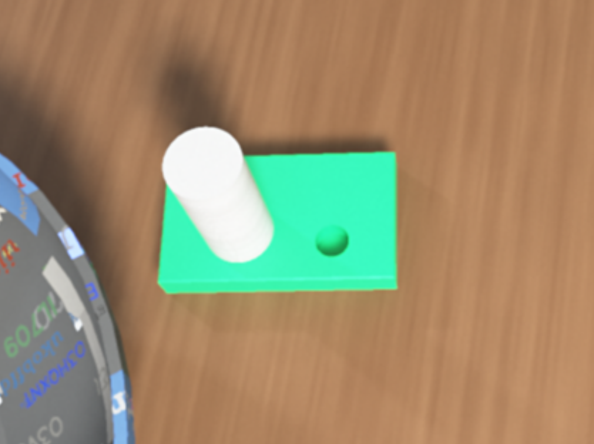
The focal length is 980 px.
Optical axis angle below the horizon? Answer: 66 degrees
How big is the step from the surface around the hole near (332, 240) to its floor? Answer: 0.2 in
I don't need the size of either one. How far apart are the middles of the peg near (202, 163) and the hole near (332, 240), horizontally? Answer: 1.0 in
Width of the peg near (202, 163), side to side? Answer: 0.8 in
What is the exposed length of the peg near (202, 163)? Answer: 1.7 in
